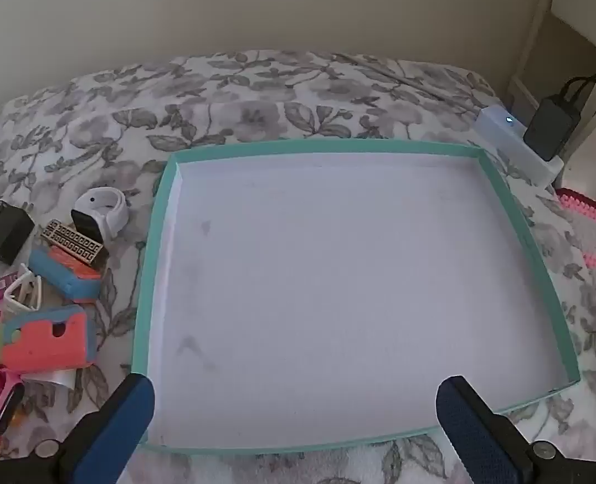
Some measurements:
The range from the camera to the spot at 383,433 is 17.6 cm.
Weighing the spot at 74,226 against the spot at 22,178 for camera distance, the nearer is the spot at 74,226.
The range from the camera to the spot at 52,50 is 43.9 cm.
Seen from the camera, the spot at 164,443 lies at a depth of 17.0 cm.
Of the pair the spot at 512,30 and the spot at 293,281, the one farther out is the spot at 512,30.
